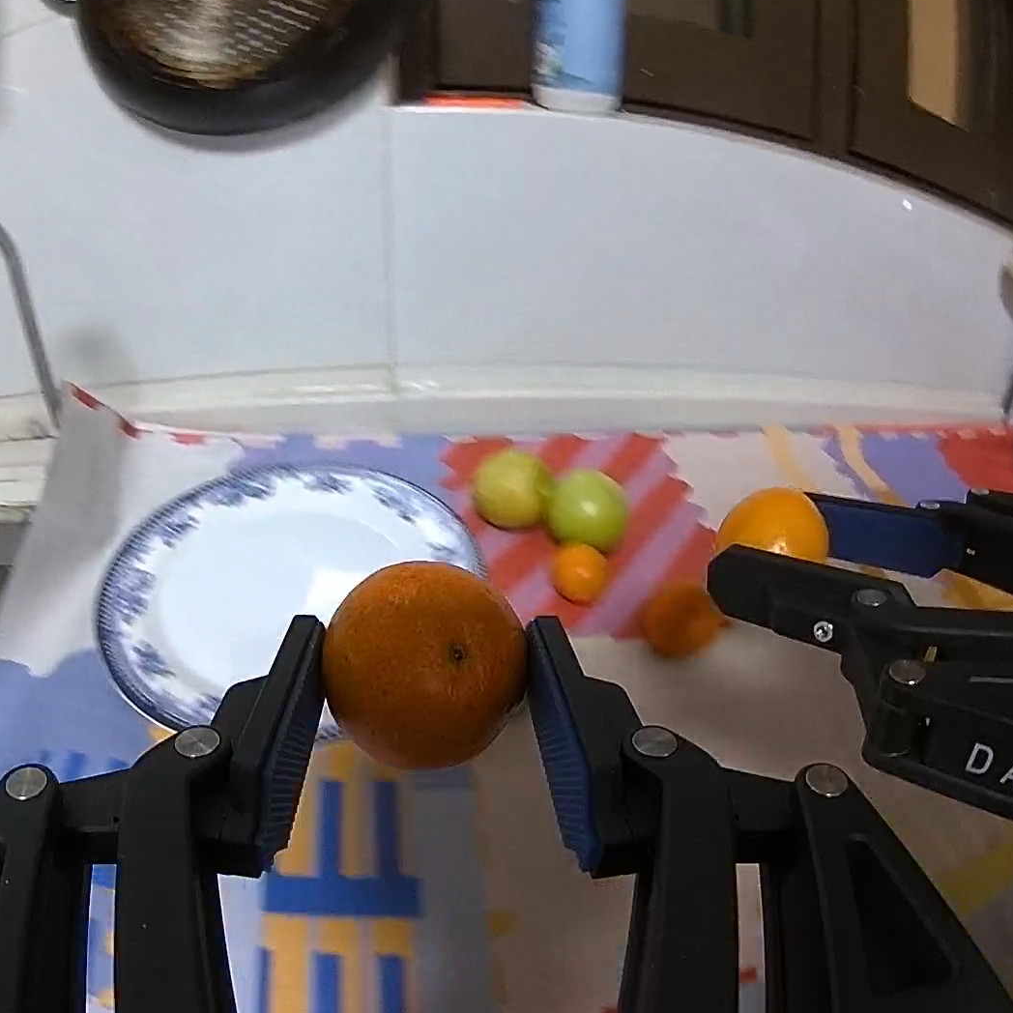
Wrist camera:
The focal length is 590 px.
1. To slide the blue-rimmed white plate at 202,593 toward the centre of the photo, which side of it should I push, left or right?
left
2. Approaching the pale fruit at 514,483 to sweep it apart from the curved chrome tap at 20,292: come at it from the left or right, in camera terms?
left
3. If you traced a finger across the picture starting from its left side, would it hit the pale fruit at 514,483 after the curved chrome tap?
yes
